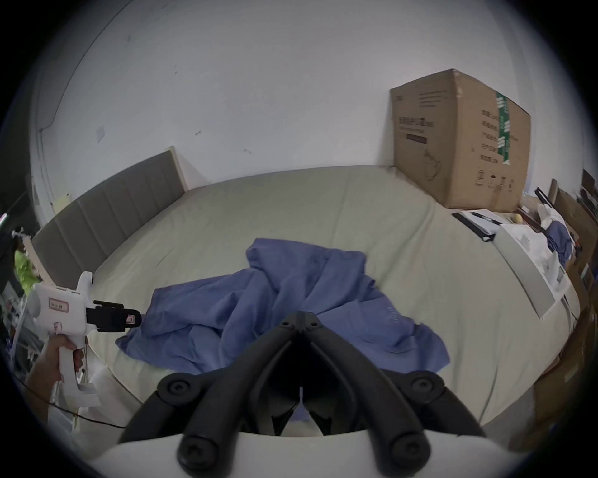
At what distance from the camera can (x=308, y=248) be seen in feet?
1.223

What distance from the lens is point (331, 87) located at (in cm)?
74.2

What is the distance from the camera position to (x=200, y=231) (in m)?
0.543

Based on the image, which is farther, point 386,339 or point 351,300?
point 351,300

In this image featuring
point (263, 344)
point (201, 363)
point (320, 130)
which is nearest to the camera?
point (263, 344)

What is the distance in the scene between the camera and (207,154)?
104.3 cm

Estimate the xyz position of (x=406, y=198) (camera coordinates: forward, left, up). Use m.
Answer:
(0.553, -0.387, 0.147)

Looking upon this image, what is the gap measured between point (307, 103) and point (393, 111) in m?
0.508

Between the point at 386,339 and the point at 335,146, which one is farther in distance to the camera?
the point at 335,146

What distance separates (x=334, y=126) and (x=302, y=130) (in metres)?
0.189

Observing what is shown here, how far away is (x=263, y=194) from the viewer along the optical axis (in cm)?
73.8

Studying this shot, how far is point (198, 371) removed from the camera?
17.5 cm

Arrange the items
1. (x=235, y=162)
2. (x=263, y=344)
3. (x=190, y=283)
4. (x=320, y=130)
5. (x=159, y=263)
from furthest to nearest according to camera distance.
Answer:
1. (x=235, y=162)
2. (x=320, y=130)
3. (x=159, y=263)
4. (x=190, y=283)
5. (x=263, y=344)

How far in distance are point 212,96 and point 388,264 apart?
1.291 meters

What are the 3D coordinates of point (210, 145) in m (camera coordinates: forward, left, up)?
(1.002, 0.598, 0.641)

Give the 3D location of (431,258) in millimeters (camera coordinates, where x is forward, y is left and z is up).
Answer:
(314, -288, -41)

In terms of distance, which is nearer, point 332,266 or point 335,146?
point 332,266

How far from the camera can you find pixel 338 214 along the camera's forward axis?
50.8 cm

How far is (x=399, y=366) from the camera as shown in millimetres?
156

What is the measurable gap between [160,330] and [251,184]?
0.816 m

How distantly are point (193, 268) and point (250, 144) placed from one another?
35.52 inches

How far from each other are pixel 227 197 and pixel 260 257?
55.9 cm

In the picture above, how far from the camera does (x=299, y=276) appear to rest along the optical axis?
0.967ft
